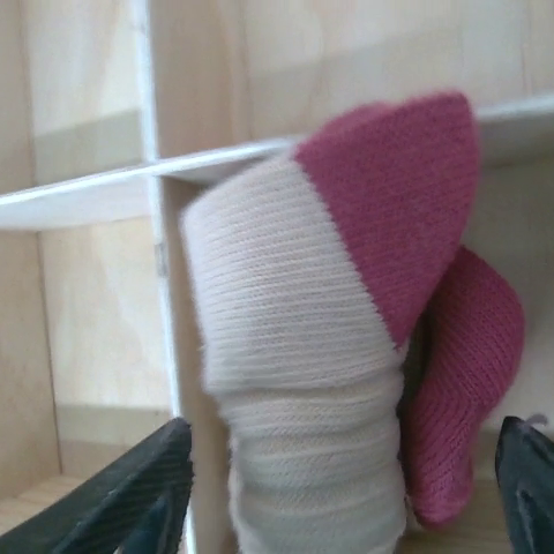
fingers to the wooden tray at [77, 346] how far Estimated at 5.7 inches.
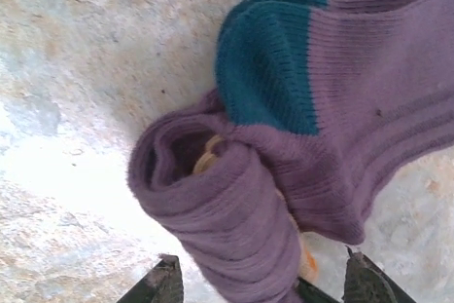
fingers to the purple sock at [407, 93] how far Estimated at 4.2 inches.
